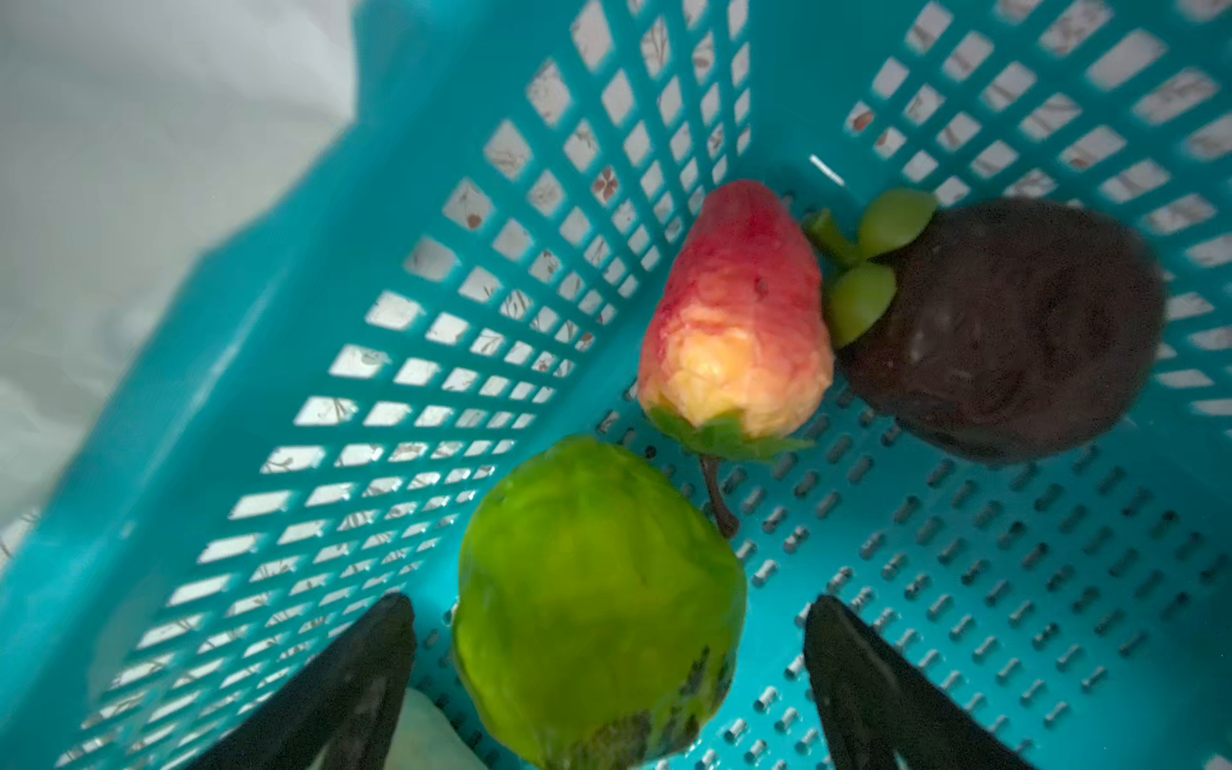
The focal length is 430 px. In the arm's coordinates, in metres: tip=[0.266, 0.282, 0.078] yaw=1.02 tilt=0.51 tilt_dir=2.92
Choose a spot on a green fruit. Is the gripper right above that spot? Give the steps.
Green fruit: pixel (586, 533)
Spot straight below the gripper: (607, 620)
Gap right in the picture ≈ -0.003 m
Gap up in the picture ≈ 0.019 m
Picture right, in the arm's axes = (cos(yaw), sin(yaw)) = (cos(1.02), sin(1.02)) = (0.523, 0.852)
Picture up, in the arm's axes = (-sin(yaw), cos(yaw)) = (-0.852, 0.523)
Move = gap right × picture right + gap up × picture up = -0.003 × (0.523, 0.852) + 0.019 × (-0.852, 0.523) = (-0.018, 0.007) m
Goal = tip + move = (0.266, 0.282) + (-0.018, 0.007) = (0.248, 0.289) m
Distance to move = √((-0.018)² + 0.007²) = 0.019 m
Lined up (within 0.02 m)? 0.019 < 0.02, so yes
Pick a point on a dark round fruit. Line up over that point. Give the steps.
Dark round fruit: pixel (1000, 334)
Spot straight below the gripper: (607, 620)
Gap right in the picture ≈ 0.079 m
Gap up in the picture ≈ 0.058 m
Picture right, in the arm's axes = (cos(yaw), sin(yaw)) = (cos(1.02), sin(1.02)) = (0.523, 0.852)
Picture up, in the arm's axes = (-sin(yaw), cos(yaw)) = (-0.852, 0.523)
Move = gap right × picture right + gap up × picture up = 0.079 × (0.523, 0.852) + 0.058 × (-0.852, 0.523) = (-0.008, 0.098) m
Goal = tip + move = (0.266, 0.282) + (-0.008, 0.098) = (0.258, 0.380) m
Distance to move = √((-0.008)² + 0.098²) = 0.098 m
Lined up before the move (within 0.02 m)? 0.098 ≥ 0.02, so no
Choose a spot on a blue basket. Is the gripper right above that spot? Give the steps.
Blue basket: pixel (267, 334)
Spot straight below the gripper: (607, 620)
Gap right in the picture ≈ -0.040 m
Gap up in the picture ≈ 0.055 m
Picture right, in the arm's axes = (cos(yaw), sin(yaw)) = (cos(1.02), sin(1.02)) = (0.523, 0.852)
Picture up, in the arm's axes = (-sin(yaw), cos(yaw)) = (-0.852, 0.523)
Move = gap right × picture right + gap up × picture up = -0.040 × (0.523, 0.852) + 0.055 × (-0.852, 0.523) = (-0.068, -0.005) m
Goal = tip + move = (0.266, 0.282) + (-0.068, -0.005) = (0.198, 0.277) m
Distance to move = √((-0.068)² + (-0.005)²) = 0.068 m
Lined up (within 0.02 m)? 0.068 ≥ 0.02, so no
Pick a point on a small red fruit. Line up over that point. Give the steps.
Small red fruit: pixel (733, 313)
Spot straight below the gripper: (607, 620)
Gap right in the picture ≈ 0.026 m
Gap up in the picture ≈ 0.062 m
Picture right, in the arm's axes = (cos(yaw), sin(yaw)) = (cos(1.02), sin(1.02)) = (0.523, 0.852)
Picture up, in the arm's axes = (-sin(yaw), cos(yaw)) = (-0.852, 0.523)
Move = gap right × picture right + gap up × picture up = 0.026 × (0.523, 0.852) + 0.062 × (-0.852, 0.523) = (-0.039, 0.055) m
Goal = tip + move = (0.266, 0.282) + (-0.039, 0.055) = (0.227, 0.337) m
Distance to move = √((-0.039)² + 0.055²) = 0.067 m
Lined up before the move (within 0.02 m)? 0.067 ≥ 0.02, so no
